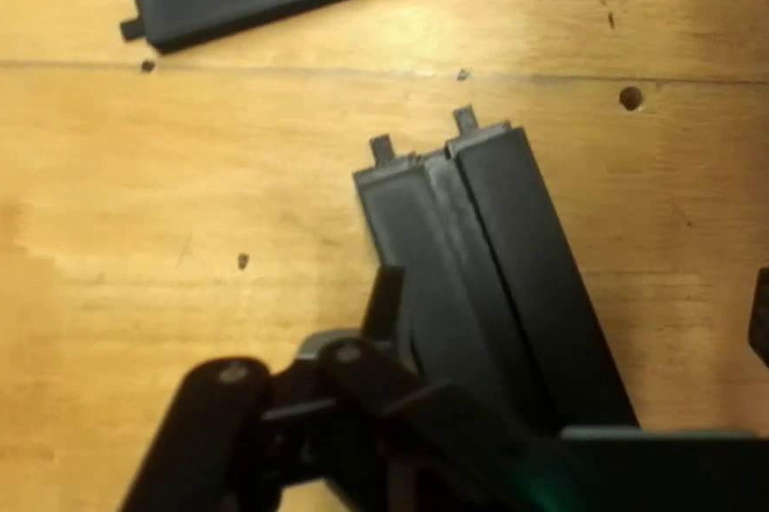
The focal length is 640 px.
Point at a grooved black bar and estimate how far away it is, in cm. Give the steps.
Position in the image: (512, 201)
Endpoints: (513, 300), (579, 274)
Size in the image = sqrt((579 - 513)**2 + (300 - 274)**2) = 71 px
True size ~ 2.6 cm
Distance from the camera = focal length * true size / size in the image = 640 * 2.6 / 71 = 23.4 cm
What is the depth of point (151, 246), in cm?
25.2
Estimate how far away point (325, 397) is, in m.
0.110
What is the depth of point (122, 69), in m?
0.259
